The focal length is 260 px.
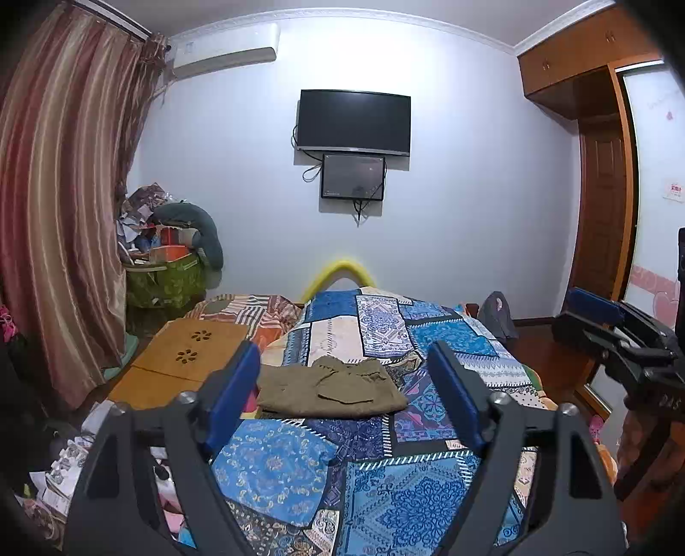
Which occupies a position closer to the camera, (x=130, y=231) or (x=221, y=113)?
(x=130, y=231)

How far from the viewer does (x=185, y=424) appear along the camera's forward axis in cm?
6.7

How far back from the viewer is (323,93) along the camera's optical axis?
142.2 cm

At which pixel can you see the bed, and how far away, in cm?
[428, 492], 26.7 cm

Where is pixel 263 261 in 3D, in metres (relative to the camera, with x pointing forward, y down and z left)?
(1.788, -0.094, 0.564)

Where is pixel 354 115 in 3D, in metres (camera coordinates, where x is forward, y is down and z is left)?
(1.472, -1.030, -0.070)

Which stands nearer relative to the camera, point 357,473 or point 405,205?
point 357,473

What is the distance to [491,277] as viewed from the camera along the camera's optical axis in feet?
6.157

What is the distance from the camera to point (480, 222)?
1.750m

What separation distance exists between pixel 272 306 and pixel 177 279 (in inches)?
27.84

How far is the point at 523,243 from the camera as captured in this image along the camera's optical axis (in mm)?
1801

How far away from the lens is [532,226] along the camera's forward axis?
69.36 inches

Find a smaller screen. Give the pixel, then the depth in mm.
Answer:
[353,178], 1583 mm

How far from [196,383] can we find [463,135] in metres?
2.069

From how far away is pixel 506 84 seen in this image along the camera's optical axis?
141.8 centimetres

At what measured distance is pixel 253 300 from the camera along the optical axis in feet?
4.021

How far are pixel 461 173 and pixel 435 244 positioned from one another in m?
0.568

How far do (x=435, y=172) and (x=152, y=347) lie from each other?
1.867m
